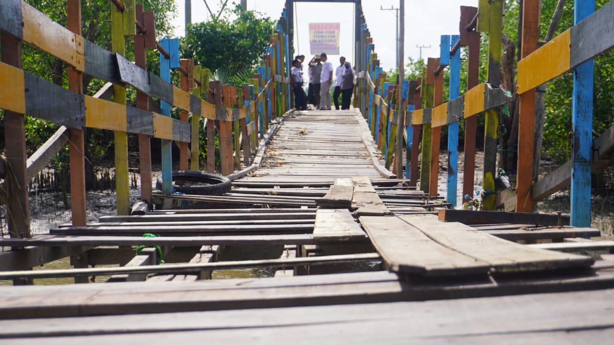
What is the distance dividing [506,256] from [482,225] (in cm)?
143

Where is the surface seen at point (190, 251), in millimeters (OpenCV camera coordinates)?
(-720, 487, 3516)

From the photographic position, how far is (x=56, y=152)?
3018 millimetres

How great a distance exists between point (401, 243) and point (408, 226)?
1.94ft

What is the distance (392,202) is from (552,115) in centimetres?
764

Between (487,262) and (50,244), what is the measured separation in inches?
82.9

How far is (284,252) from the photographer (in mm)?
2924

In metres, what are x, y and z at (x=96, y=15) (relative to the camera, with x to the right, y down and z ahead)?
(-4.31, -3.23, 11.68)

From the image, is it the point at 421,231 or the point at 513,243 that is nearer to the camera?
the point at 513,243

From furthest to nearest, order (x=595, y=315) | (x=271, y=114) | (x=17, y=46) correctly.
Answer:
(x=271, y=114)
(x=17, y=46)
(x=595, y=315)

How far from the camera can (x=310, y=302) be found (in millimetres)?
1639

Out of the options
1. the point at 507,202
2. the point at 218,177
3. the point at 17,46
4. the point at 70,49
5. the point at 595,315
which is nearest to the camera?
the point at 595,315

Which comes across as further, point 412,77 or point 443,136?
point 412,77

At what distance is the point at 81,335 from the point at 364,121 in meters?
12.6

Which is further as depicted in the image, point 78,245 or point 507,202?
point 507,202

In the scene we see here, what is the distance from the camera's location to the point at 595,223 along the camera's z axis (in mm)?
10211

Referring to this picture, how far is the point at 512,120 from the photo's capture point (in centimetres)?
1039

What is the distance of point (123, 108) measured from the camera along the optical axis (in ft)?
12.1

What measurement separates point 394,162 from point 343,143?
2907 mm

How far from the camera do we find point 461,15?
15.3 feet

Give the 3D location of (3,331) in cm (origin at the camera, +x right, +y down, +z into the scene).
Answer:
(-78, 41, 147)

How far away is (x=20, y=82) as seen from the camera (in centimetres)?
251

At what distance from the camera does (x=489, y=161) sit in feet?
13.0
